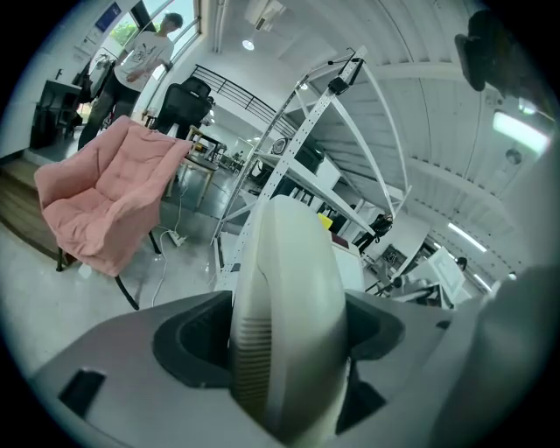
Can you tell if the point at (308, 154) is more than 40 centimetres away from the camera? Return JSON. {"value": true}
What's the depth to the point at (222, 197), in cm? Return JSON. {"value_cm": 179.3}
Tell me the distance between the camera and the point at (373, 256). Answer in cm. Return JSON. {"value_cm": 415.1}
What's the range from the camera to the point at (170, 157), in cm? Return JSON. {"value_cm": 56.9}
For this photo, is the point at (381, 189) or the point at (385, 225) closer to the camera? Return JSON. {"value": "point at (381, 189)"}
